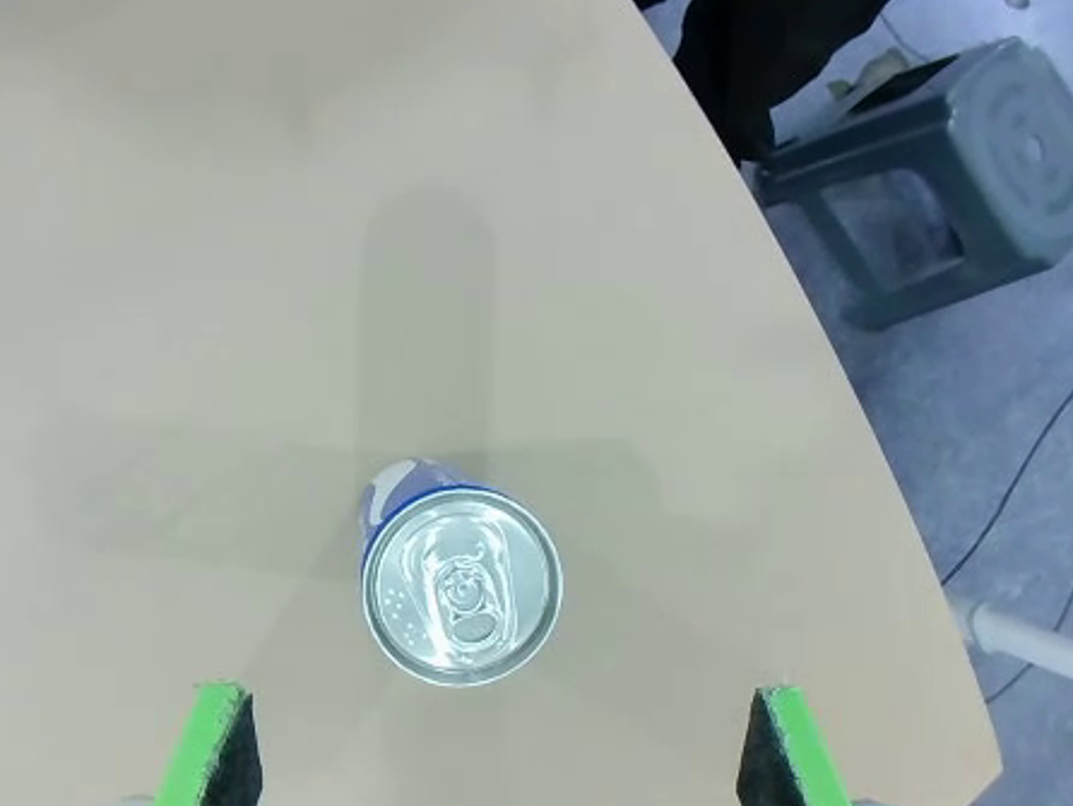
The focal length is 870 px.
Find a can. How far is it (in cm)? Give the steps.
Pixel: (460, 566)
Endpoints: (362, 572), (561, 572)
Size in pixels = 561 - 362 = 199 px
True size ~ 5.2 cm
Depth = focal length * true size / size in pixels = 870 * 5.2 / 199 = 22.7 cm
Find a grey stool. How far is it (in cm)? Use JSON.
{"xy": [985, 121], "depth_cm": 86.9}
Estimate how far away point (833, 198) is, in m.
1.262
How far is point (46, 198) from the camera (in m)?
0.307
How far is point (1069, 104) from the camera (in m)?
0.892
